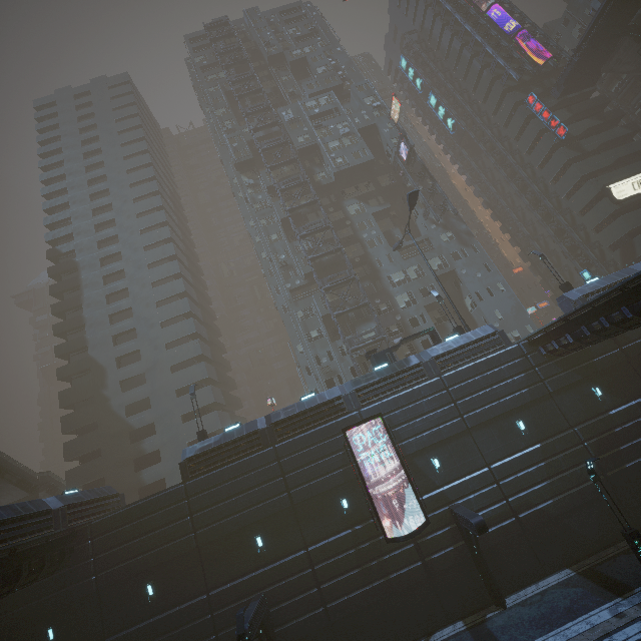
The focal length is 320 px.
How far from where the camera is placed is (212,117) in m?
52.8

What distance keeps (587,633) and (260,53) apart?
7846 centimetres

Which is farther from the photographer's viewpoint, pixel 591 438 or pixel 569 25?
pixel 569 25

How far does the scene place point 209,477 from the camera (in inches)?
795

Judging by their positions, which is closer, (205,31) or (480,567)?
(480,567)

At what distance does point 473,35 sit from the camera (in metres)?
49.1

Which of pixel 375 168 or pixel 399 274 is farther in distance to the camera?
pixel 375 168

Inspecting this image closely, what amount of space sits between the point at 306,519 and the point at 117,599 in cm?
1158

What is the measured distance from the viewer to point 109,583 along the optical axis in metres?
18.5

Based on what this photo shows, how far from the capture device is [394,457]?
789 inches

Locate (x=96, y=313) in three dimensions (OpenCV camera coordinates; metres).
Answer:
(-28.42, -0.83, 40.69)

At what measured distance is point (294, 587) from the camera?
17953 mm

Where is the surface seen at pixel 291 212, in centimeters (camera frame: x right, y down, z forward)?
(-377, -1420, 4228)

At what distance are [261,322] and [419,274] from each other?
42.6 m

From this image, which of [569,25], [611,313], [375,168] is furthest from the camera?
[569,25]

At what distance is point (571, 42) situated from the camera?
56.8m

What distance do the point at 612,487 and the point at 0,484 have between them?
1927 inches

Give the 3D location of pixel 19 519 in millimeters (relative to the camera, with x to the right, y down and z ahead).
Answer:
(-15289, 10099, 16281)

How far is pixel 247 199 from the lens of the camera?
46.7 m

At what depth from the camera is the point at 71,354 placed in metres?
39.5

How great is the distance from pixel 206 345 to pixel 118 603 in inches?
1045

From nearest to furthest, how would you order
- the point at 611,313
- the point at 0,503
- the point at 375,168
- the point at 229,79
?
the point at 611,313, the point at 0,503, the point at 375,168, the point at 229,79

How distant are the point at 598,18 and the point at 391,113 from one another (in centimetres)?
2438
